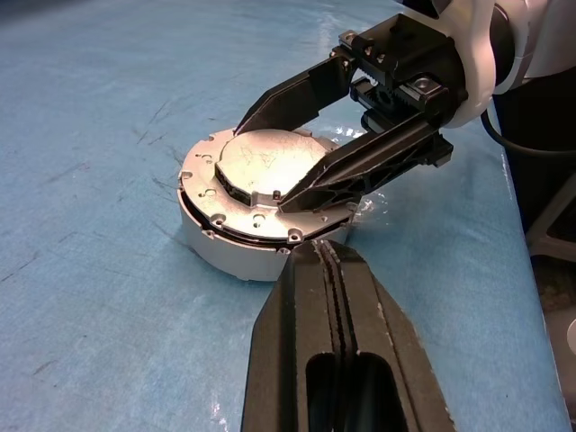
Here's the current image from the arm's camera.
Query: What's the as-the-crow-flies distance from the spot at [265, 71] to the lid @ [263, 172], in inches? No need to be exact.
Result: 10 in.
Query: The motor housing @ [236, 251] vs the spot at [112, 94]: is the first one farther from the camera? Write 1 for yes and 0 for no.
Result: 0
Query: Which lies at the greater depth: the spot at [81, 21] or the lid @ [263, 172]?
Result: The spot at [81, 21].
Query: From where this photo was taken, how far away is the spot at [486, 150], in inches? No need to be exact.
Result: 11 in.
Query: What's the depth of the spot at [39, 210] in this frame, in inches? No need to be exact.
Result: 8 in.
